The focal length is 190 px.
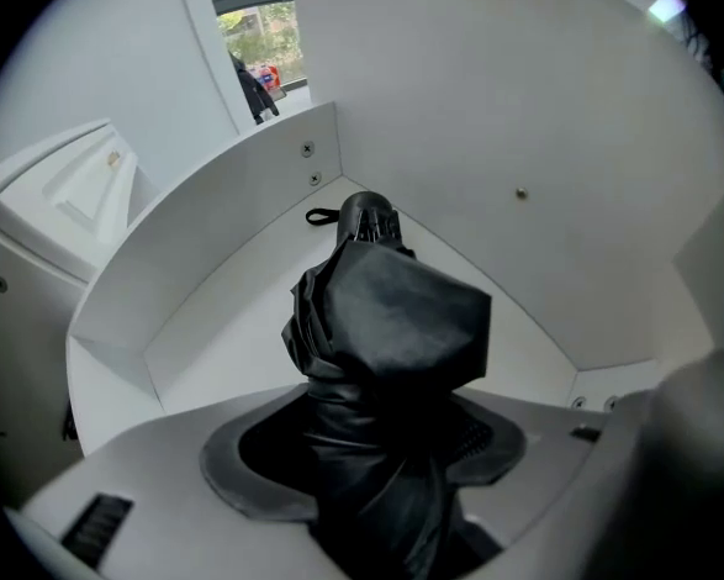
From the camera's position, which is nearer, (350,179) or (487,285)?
(487,285)

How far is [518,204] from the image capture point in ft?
0.268

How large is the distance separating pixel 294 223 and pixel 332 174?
0.209 feet

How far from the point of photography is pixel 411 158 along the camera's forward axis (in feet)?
0.367

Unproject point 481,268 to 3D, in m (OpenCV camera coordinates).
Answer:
(0.094, -0.017, 0.131)

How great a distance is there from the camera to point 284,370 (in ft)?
0.362

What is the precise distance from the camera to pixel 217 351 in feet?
0.377

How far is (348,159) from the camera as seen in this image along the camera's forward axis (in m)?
0.151

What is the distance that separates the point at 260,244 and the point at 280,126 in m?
0.093

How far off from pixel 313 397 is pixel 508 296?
15.6cm

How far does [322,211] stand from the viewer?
0.150 metres

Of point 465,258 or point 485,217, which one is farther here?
point 465,258

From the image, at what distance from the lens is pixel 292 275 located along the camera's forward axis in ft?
0.439

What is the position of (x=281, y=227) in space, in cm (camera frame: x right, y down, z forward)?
(-6.9, -5.3, 14.9)

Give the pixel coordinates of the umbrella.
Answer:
(392, 315)

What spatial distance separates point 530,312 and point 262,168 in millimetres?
235

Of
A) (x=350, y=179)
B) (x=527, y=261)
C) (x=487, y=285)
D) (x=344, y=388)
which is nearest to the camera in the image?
(x=344, y=388)

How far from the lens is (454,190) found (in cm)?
10.7
